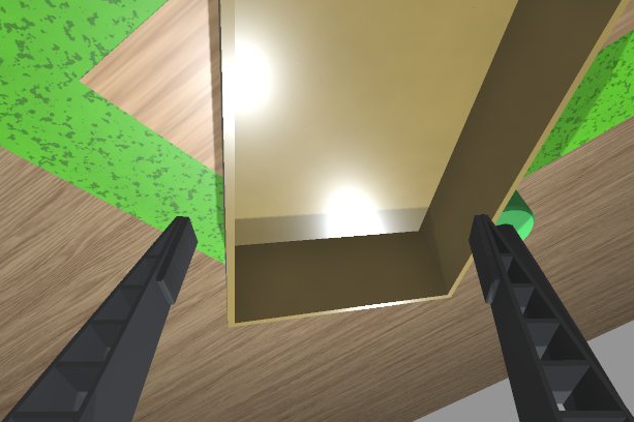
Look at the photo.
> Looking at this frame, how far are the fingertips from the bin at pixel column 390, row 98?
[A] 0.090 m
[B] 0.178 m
[B] 0.178 m
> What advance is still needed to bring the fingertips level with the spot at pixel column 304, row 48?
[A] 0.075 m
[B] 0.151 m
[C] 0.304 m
[B] 0.151 m
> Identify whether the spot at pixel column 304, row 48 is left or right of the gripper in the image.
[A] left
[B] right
[A] left
